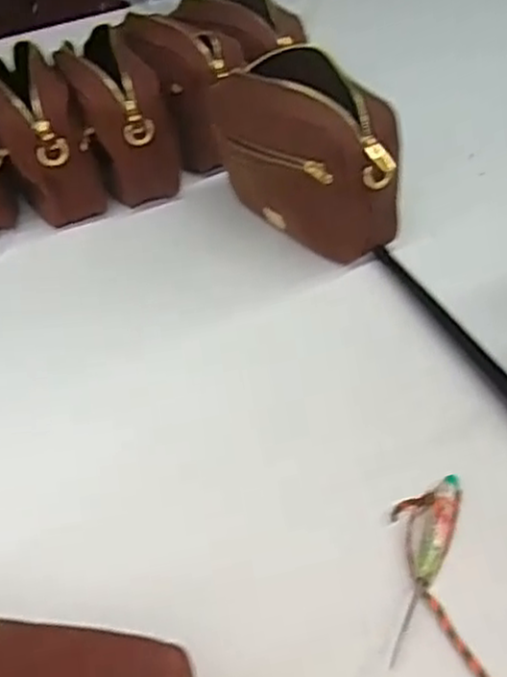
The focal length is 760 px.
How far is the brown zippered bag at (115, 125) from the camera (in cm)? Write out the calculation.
Edge pixels: (96, 27), (170, 198)
True size ≈ 17.8 cm
Size in the image = √((170 - 96)² + (198 - 27)²) = 186 px
Depth = focal length · true size / size in the image = 760 · 17.8 / 186 = 72.7 cm
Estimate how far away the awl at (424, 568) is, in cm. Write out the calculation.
Edge pixels: (437, 482), (390, 669)
True size ≈ 9.6 cm
Size in the image = √((437 - 390)² + (669 - 482)²) = 193 px
Depth = focal length · true size / size in the image = 760 · 9.6 / 193 = 37.8 cm
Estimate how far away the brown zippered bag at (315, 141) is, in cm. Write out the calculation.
Edge pixels: (314, 46), (314, 252)
True size ≈ 16.6 cm
Size in the image = 252 - 46 = 206 px
Depth = focal length · true size / size in the image = 760 · 16.6 / 206 = 61.2 cm
